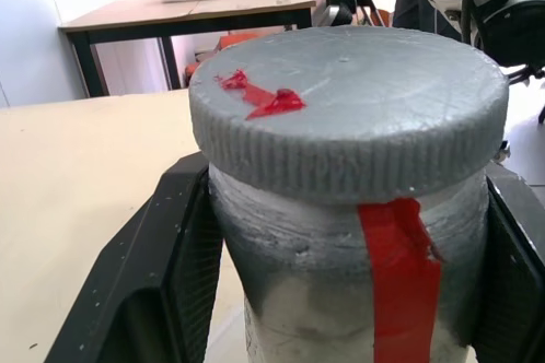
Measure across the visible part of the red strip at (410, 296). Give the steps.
True size: about 1.0 cm
Opposite edges: (373, 299), (438, 294)
Apparent size = sqrt((438 - 373)^2 + (299 - 294)^2) = 65 px
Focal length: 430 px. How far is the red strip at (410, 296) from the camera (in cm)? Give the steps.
Depth = focal length * true size / apparent size = 430 * 1.0 / 65 = 6.6 cm
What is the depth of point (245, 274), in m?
0.07
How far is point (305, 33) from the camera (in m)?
0.09
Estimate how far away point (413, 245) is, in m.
0.06
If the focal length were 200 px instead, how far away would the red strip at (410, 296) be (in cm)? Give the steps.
Depth = focal length * true size / apparent size = 200 * 1.0 / 65 = 3.1 cm
